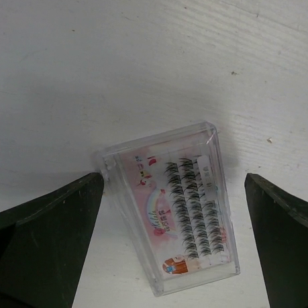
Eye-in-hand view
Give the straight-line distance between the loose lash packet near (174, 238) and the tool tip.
About 5.2 centimetres.
